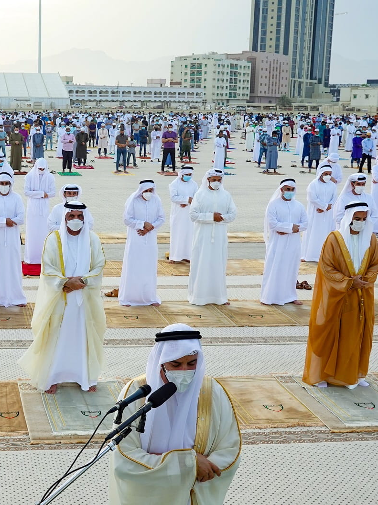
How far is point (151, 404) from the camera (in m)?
2.80
